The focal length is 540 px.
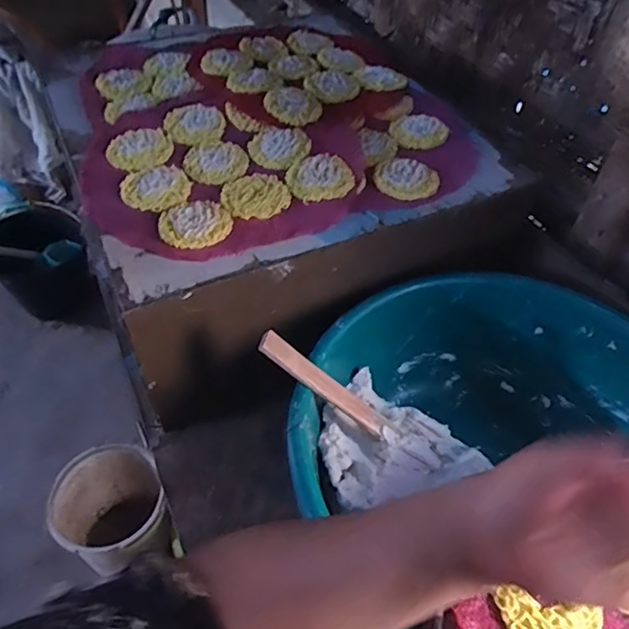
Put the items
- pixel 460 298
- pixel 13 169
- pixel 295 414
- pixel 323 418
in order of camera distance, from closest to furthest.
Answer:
1. pixel 295 414
2. pixel 323 418
3. pixel 460 298
4. pixel 13 169

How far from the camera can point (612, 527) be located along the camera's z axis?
25.8cm

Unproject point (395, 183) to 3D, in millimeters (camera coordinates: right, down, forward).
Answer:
(97, -158, 653)

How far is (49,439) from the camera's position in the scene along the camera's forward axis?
1424 mm

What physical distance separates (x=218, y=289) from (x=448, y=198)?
0.969 ft

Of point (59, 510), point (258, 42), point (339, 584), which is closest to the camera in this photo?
point (339, 584)

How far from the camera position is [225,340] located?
0.614m

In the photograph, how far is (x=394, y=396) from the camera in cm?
72.5

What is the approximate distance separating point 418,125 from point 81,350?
117.0 cm

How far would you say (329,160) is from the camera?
658 mm

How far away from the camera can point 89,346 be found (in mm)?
1513

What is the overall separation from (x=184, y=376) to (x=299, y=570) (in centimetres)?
39.2

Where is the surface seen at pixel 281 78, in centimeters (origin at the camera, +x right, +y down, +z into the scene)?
(-4.7, -33.6, 77.3)

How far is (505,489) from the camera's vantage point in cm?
26.4

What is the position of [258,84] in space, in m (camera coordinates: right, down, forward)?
(-0.078, -0.323, 0.763)

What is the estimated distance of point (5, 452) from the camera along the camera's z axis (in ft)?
4.612

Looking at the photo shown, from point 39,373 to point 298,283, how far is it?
3.947 ft

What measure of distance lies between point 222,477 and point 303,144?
42.5 centimetres

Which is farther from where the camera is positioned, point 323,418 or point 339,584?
point 323,418

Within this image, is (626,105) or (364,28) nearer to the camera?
(626,105)

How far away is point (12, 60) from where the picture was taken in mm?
1506

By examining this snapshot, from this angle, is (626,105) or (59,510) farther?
(59,510)

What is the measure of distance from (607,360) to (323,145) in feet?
1.421
